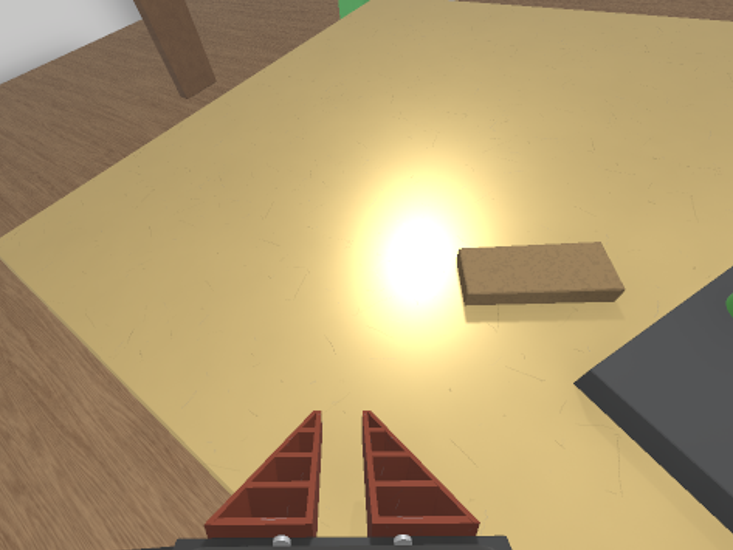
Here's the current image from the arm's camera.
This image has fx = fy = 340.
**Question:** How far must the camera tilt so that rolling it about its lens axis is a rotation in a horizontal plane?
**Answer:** 38°

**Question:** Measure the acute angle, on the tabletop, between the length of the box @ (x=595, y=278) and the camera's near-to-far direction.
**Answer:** 85°

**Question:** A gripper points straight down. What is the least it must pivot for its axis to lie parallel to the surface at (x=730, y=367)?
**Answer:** 90°

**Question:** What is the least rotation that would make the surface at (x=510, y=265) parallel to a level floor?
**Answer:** 0°

